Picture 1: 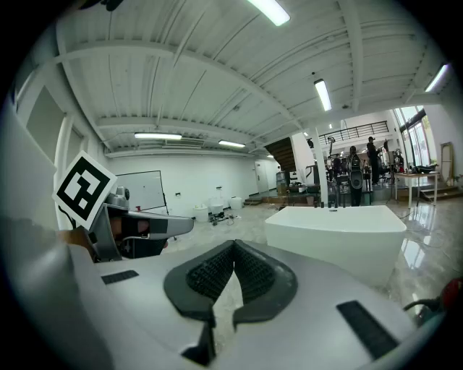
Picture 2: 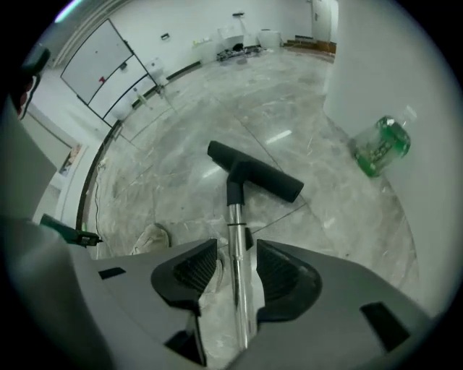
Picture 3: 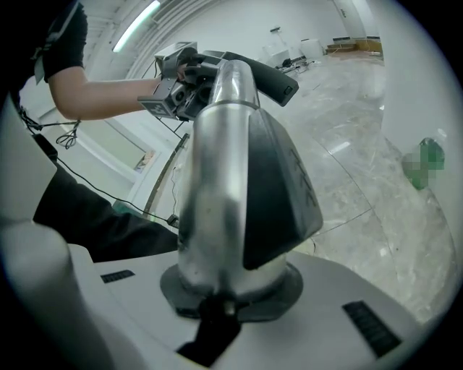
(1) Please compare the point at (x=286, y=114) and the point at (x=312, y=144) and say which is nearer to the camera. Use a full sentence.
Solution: Of the two, the point at (x=286, y=114) and the point at (x=312, y=144), the one nearest the camera is the point at (x=312, y=144).
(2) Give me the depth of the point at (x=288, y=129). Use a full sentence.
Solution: The distance between the camera and the point at (x=288, y=129) comes out to 0.58 meters.
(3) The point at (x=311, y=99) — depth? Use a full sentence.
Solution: Along the camera's viewing axis, the point at (x=311, y=99) is 0.59 meters out.
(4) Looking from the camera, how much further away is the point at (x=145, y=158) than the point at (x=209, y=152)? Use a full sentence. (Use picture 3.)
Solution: The difference in camera distance, the point at (x=145, y=158) minus the point at (x=209, y=152), is 1.78 meters.
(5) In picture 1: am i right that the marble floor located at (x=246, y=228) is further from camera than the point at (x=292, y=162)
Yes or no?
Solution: No
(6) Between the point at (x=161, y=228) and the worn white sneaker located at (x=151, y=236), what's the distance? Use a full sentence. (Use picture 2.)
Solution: The vector from the point at (x=161, y=228) to the worn white sneaker located at (x=151, y=236) has a length of 0.06 meters.
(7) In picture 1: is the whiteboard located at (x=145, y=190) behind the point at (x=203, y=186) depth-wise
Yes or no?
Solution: No
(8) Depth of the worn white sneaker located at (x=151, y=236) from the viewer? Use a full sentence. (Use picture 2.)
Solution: Seen from the camera, the worn white sneaker located at (x=151, y=236) lies at a depth of 0.24 meters.
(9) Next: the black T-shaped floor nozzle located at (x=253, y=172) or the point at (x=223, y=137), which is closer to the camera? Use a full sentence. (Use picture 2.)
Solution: Looking at the black T-shaped floor nozzle located at (x=253, y=172) and the point at (x=223, y=137), what sits nearer the lens is the black T-shaped floor nozzle located at (x=253, y=172).
